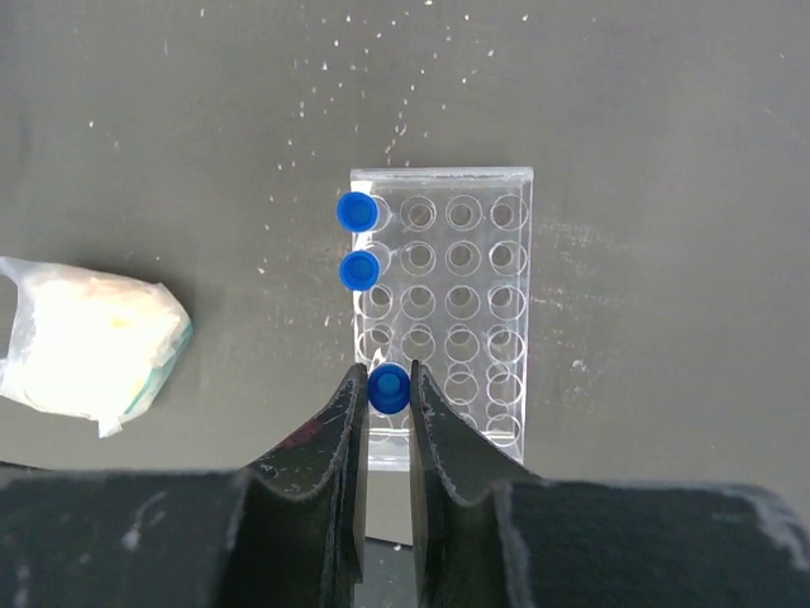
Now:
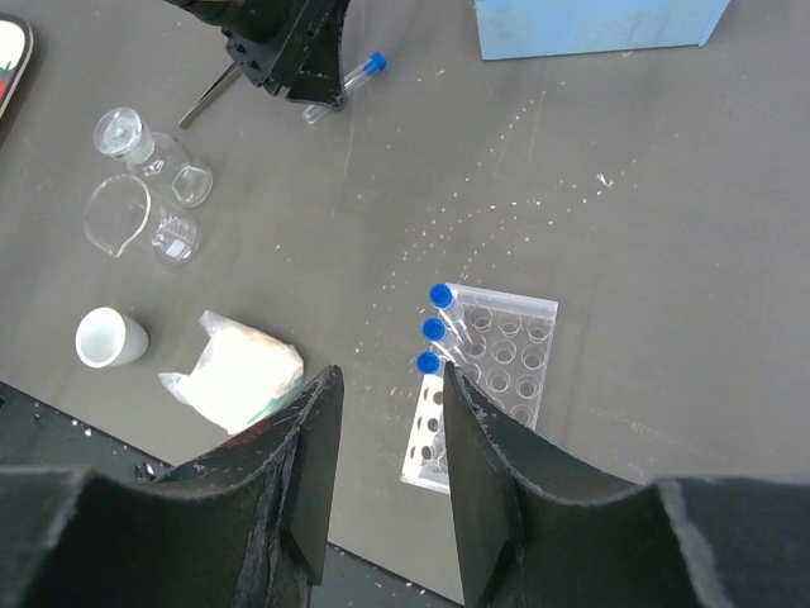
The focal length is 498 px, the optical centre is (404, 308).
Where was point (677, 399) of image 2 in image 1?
[717, 269]
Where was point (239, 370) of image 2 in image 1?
[87, 341]
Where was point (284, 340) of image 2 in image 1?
[144, 277]
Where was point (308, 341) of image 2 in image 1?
[184, 267]
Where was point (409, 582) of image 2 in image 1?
[397, 545]
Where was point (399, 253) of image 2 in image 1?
[291, 107]
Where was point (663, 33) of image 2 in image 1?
out of view
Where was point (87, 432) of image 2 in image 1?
out of view
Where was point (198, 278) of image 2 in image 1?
out of view
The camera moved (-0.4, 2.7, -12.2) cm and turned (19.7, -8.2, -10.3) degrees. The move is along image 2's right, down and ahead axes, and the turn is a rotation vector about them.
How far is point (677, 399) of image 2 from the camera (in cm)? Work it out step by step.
Same point in image 1: (717, 269)
Lens distortion: small
Without the rotation = (717, 269) rotated by (-19.7, 8.2, 10.3) degrees = (835, 524)
Shift in x = 835 − 677 = 158 px
Pixels from centre = 835 − 404 = 431 px
Depth = (focal length × move right − pixels from centre × move ahead) / shift = (498 × (-0.4) − 431 × (-12.2)) / 158 = (-199.2 − (-5258.2)) / 158 = 5059 / 158 = 32.0 cm
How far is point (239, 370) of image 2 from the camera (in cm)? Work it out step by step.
Same point in image 1: (87, 341)
Lens distortion: small
Without the rotation = (87, 341) rotated by (-19.7, 8.2, 10.3) degrees = (147, 461)
Shift in x = 147 − 239 = -92 px
Pixels from centre = 147 − 404 = -257 px
Depth = (focal length × move right − pixels from centre × move ahead) / shift = (498 × (-0.4) − (-257) × (-12.2)) / (-92) = (-199.2 − 3135.4) / (-92) = -3334.6 / (-92) = 36.2 cm
